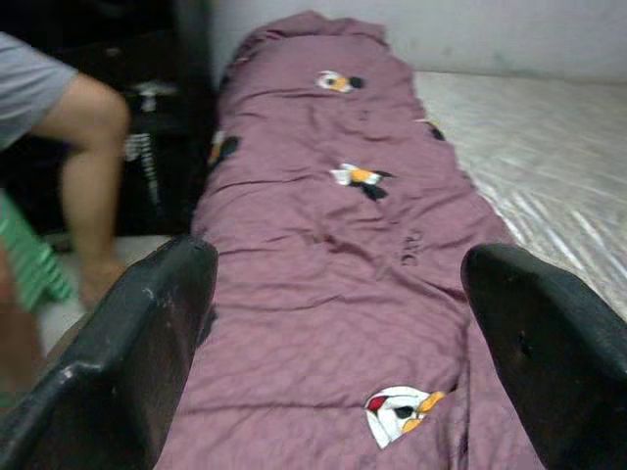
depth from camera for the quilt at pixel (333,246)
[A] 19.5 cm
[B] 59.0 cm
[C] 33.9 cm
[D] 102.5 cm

B

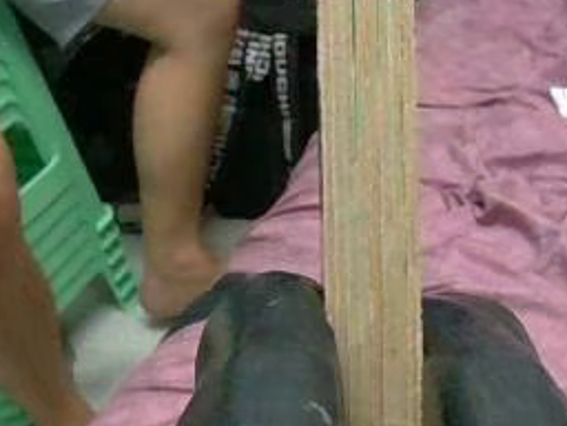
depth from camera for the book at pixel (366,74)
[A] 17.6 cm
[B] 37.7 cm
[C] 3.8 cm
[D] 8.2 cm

D

